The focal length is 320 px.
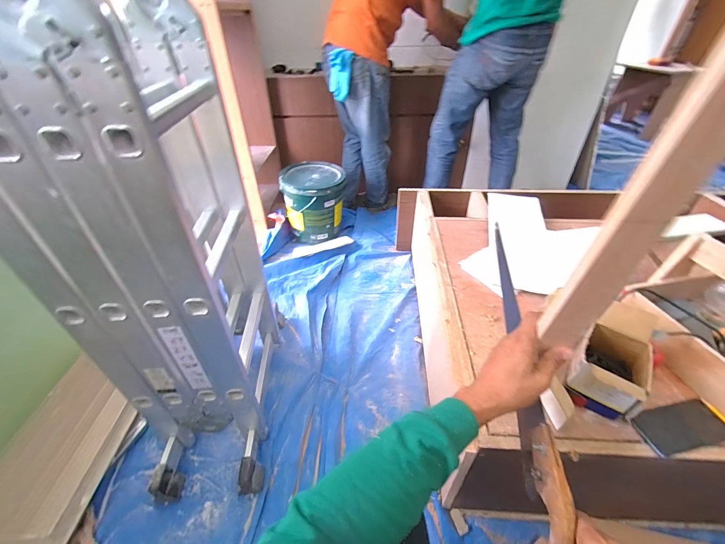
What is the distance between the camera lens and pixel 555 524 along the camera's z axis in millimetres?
389

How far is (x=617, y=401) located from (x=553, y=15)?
1237 millimetres

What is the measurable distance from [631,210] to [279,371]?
39.48 inches

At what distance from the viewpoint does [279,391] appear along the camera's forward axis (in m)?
1.008

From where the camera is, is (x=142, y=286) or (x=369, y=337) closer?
(x=142, y=286)

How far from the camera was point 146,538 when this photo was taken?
72.0 cm

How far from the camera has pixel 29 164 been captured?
39.3cm

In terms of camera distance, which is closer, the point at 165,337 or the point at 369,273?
the point at 165,337

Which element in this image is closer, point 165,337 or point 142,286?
point 142,286

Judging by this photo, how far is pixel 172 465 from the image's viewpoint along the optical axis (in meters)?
0.788

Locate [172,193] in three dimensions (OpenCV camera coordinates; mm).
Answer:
(-260, -108, 440)

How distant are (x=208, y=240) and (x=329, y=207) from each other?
795 mm

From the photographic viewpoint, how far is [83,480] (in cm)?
75.4

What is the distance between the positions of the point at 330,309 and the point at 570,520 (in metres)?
0.981

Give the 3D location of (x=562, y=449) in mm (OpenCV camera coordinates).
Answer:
(340, 300, 548)

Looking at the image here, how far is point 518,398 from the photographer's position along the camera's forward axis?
0.415m

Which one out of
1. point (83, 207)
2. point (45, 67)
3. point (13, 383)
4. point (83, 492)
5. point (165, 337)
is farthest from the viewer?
point (13, 383)

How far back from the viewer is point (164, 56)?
59.3 cm

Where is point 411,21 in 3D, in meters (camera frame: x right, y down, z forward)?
(0.251, -1.279, 1.652)

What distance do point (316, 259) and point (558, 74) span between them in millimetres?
1610

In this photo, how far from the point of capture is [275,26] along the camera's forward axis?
1643 mm

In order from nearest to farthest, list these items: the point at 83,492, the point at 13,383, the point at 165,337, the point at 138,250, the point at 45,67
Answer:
the point at 45,67 → the point at 138,250 → the point at 165,337 → the point at 83,492 → the point at 13,383

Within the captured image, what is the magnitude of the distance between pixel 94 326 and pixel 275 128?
4.553 ft
